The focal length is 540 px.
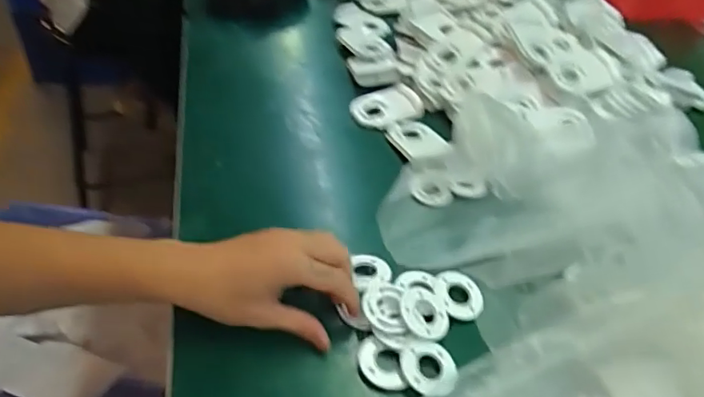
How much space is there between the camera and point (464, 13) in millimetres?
782

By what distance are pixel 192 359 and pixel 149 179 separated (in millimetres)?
1504

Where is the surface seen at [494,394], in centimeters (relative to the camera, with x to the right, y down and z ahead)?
(10.1, 13.9, 38.3)

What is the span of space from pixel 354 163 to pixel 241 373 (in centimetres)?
26.0

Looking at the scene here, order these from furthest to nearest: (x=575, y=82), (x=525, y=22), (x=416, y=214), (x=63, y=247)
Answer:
(x=525, y=22) → (x=575, y=82) → (x=416, y=214) → (x=63, y=247)

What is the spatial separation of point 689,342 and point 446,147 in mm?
295

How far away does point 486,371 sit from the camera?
38.9 cm

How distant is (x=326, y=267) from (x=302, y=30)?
0.532m

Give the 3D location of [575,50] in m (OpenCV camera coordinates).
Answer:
(0.288, -0.191, 0.692)

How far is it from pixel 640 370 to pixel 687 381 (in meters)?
0.036

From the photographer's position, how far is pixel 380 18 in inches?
33.46

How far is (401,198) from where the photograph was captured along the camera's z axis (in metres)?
0.537

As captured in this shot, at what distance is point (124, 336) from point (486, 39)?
0.931 metres

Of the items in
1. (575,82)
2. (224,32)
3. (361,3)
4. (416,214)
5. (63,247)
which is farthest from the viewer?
(361,3)

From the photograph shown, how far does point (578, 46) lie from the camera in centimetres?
69.4

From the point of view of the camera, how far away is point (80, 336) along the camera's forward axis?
1115 millimetres

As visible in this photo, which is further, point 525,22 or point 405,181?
point 525,22

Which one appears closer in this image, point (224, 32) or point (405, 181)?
point (405, 181)

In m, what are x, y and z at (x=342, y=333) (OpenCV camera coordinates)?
(-0.007, 0.108, 0.432)

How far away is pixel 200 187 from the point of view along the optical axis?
520 millimetres

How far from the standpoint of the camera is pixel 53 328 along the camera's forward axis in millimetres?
1099

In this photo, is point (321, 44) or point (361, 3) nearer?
point (321, 44)

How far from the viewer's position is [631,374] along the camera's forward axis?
1.292 feet
